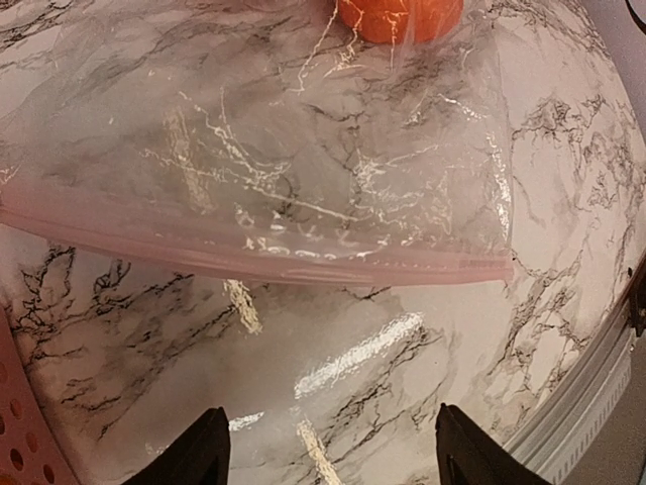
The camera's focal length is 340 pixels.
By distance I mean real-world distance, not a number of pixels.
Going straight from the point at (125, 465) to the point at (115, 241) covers 101 millimeters.
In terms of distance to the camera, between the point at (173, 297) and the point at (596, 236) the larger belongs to the point at (596, 236).
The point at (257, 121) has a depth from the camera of 150 millimeters.
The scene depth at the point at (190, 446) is 69 millimeters.
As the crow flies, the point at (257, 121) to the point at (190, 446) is 135 millimeters.
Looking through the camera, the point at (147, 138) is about 131 millimeters away.
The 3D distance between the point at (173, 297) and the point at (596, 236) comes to 352 millimeters.
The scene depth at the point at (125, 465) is 114 millimeters.
